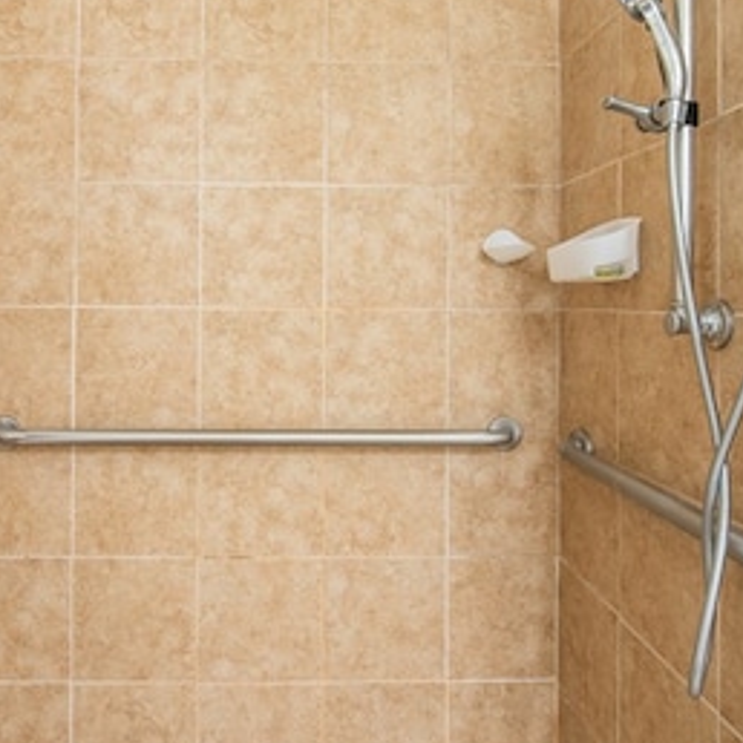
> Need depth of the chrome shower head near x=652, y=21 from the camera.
Close to 1.35 metres.
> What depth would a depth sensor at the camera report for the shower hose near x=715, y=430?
The depth is 1.23 metres.
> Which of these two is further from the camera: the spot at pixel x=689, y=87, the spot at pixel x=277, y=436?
The more distant is the spot at pixel x=277, y=436.
